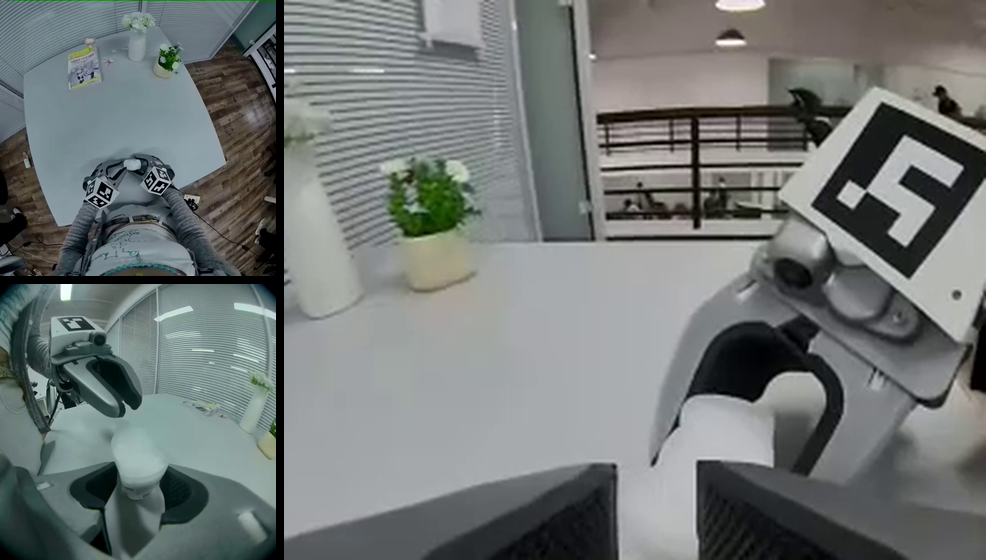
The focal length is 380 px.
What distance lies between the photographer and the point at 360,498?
0.681 feet

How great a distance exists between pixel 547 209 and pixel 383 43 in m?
1.817

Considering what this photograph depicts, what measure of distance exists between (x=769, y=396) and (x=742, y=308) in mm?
126

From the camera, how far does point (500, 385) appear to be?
0.313 m

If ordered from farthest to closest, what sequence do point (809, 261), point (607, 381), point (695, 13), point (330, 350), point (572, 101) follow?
point (695, 13), point (572, 101), point (330, 350), point (607, 381), point (809, 261)

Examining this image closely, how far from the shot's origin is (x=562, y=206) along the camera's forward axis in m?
2.649

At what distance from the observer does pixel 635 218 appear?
364.1 cm

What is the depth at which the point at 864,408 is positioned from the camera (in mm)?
126

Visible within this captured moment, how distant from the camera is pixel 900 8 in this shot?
3518 mm

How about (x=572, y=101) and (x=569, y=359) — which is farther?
(x=572, y=101)

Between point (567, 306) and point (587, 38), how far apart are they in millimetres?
2445

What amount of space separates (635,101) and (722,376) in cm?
505.4

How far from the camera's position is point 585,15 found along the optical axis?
2174 mm

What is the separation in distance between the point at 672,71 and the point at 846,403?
16.783 ft

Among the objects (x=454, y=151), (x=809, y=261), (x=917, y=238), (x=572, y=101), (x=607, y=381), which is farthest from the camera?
(x=572, y=101)

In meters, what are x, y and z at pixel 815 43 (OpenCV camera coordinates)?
(2.255, -3.007, 3.969)

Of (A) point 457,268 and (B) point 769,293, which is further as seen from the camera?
(A) point 457,268

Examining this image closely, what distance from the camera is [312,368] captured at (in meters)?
0.349

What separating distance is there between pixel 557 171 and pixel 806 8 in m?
3.984

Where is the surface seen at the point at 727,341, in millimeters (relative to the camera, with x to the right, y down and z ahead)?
(45, 30, 180)

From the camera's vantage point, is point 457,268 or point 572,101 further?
point 572,101

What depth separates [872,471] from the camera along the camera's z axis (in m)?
0.191

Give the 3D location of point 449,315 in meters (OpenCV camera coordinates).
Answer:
(-0.227, 0.045, 0.438)
